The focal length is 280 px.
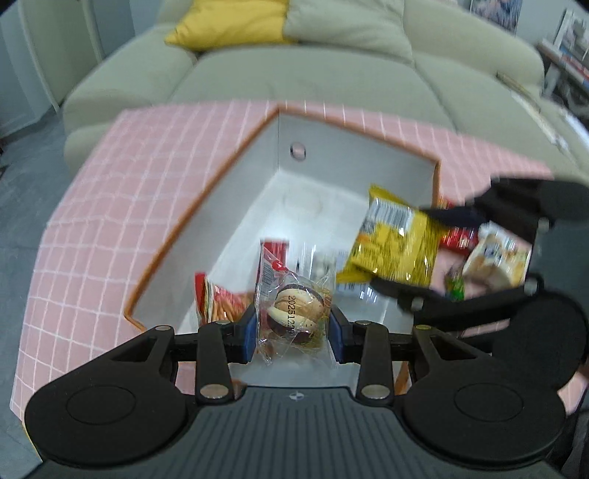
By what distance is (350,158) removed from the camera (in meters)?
0.34

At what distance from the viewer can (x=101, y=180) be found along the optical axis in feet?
1.25

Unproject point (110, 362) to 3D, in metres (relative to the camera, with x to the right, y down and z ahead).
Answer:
(-0.055, 0.034, 0.063)

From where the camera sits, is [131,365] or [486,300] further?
[486,300]

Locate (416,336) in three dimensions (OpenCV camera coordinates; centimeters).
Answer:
(4.3, 3.2, 8.7)

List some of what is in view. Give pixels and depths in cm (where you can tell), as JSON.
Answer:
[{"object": "clear pastry packet", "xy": [292, 308]}, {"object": "white box", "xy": [332, 146], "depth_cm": 33.4}]

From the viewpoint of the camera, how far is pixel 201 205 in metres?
0.23

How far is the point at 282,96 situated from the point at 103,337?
1.793 feet

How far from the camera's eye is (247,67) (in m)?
0.60

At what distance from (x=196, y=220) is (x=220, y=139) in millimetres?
260

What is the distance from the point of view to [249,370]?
259 millimetres

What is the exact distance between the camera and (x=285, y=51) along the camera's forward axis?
0.65 m

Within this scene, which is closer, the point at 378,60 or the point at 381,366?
the point at 381,366

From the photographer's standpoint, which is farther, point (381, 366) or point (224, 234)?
point (224, 234)

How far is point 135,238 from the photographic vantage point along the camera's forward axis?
329mm

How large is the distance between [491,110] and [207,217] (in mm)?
870

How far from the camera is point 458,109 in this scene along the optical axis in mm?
582

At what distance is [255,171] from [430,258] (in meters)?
0.24
